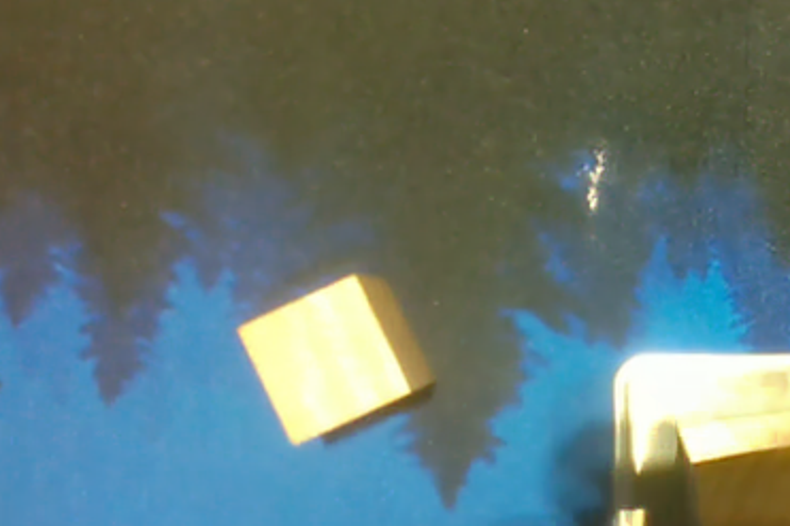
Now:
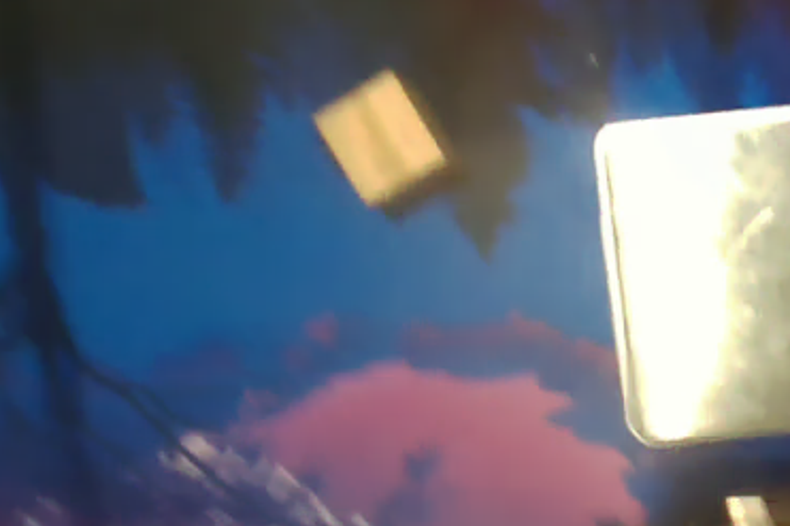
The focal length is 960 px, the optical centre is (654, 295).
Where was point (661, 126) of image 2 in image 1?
[702, 360]
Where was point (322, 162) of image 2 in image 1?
[244, 361]
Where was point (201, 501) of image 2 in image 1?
out of view
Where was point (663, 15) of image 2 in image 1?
[715, 213]
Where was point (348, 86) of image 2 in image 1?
[290, 264]
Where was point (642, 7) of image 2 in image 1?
[689, 199]
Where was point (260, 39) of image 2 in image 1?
[178, 191]
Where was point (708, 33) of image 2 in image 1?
[770, 240]
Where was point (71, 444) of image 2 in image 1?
out of view
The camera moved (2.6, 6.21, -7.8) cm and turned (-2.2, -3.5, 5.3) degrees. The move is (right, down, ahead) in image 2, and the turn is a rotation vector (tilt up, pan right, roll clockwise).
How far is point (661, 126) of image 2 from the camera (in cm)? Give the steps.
In image 1: (702, 360)
Lens distortion: small
Corrected for the turn = (702, 360) rotated by (2.2, 3.5, -5.3) degrees = (765, 316)
Shift in y = 316 - 126 = 190 px
Pixels from centre = 316 - 295 = 21 px
Depth = (focal length * move down - pixels from centre * move ahead) / shift = (960 * 6.21 - 21 * (-7.8)) / 190 = (5961.6 - (-163.8)) / 190 = 6125.4 / 190 = 32.2 cm
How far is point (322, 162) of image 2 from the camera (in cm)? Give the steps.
In image 1: (244, 361)
Lens distortion: small
Corrected for the turn = (244, 361) rotated by (2.2, 3.5, -5.3) degrees = (318, 357)
Shift in y = 357 - 162 = 195 px
Pixels from centre = 357 - 295 = 62 px
Depth = (focal length * move down - pixels from centre * move ahead) / shift = (960 * 6.21 - 62 * (-7.8)) / 195 = (5961.6 - (-483.6)) / 195 = 6445.2 / 195 = 33.1 cm
